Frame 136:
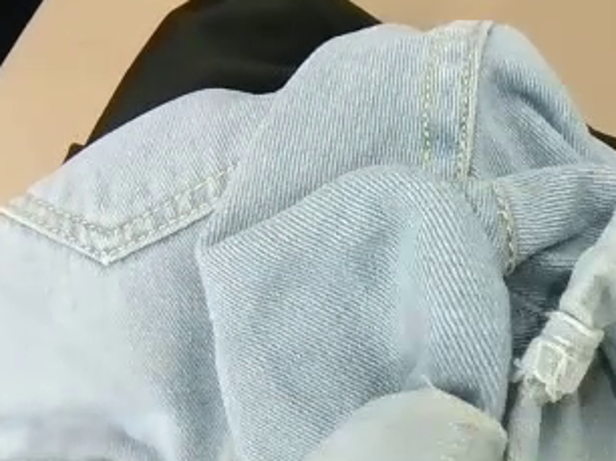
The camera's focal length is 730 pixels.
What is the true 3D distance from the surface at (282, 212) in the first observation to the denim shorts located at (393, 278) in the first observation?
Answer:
29mm
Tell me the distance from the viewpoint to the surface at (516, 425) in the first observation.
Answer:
121mm
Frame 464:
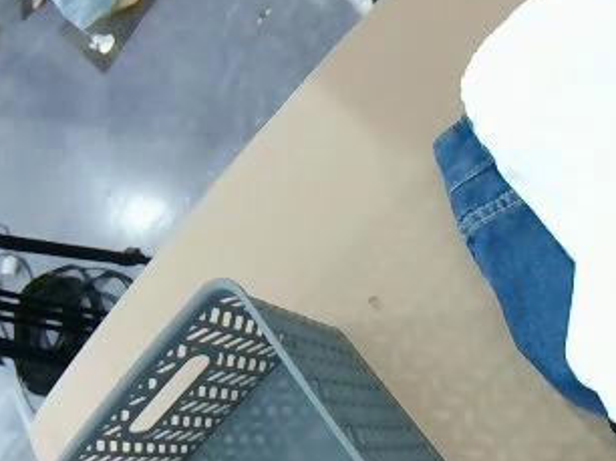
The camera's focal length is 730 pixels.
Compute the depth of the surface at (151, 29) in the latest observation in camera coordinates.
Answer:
2116mm
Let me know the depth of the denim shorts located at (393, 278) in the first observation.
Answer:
137mm
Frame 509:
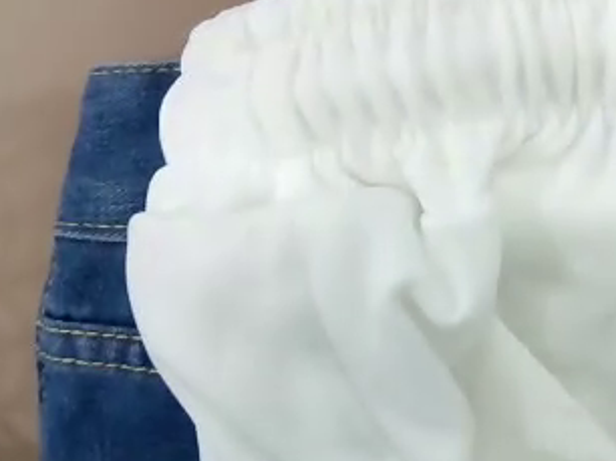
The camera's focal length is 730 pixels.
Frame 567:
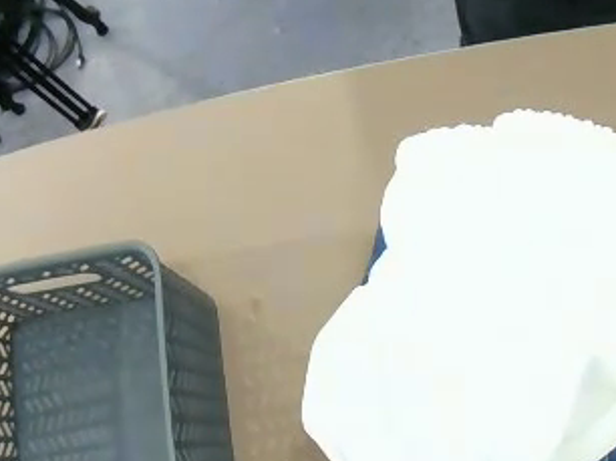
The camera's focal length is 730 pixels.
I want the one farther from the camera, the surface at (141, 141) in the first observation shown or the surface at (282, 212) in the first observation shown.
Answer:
the surface at (141, 141) in the first observation shown
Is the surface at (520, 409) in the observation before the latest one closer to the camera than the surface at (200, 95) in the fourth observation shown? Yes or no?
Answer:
yes
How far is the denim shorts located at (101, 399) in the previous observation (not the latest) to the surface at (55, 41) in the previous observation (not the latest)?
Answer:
104mm
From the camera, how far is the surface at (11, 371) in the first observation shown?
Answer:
215mm
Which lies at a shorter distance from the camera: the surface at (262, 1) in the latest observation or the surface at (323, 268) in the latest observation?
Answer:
the surface at (323, 268) in the latest observation
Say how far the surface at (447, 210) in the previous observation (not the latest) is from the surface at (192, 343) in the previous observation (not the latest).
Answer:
50mm
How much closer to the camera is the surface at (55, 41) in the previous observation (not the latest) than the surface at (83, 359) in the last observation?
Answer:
397mm
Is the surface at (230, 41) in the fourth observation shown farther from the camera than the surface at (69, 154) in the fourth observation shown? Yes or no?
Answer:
yes
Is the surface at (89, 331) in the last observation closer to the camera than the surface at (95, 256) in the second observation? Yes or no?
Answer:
yes
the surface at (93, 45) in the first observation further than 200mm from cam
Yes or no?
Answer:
yes
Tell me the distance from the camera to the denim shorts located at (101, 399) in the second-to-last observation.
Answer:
181mm
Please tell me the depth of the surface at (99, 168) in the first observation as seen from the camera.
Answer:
206mm
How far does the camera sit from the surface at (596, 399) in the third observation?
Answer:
120mm
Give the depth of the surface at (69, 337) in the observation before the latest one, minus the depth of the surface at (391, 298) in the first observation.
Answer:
44mm
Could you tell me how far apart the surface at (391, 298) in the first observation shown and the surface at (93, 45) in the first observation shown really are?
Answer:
281mm
